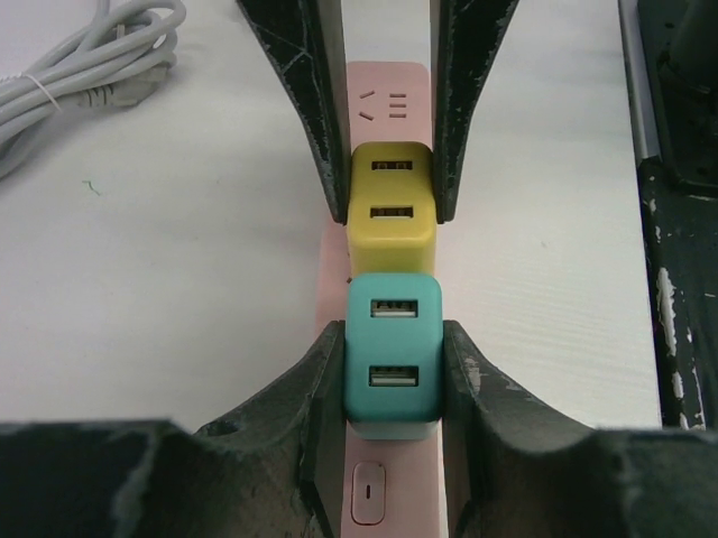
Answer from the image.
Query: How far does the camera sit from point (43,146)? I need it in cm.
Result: 31.3
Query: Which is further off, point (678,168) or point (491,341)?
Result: point (678,168)
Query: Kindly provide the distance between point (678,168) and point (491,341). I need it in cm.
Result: 15.0
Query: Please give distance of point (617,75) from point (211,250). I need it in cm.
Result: 28.4
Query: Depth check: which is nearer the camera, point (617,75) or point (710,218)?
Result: point (710,218)
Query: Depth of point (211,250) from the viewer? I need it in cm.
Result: 26.0
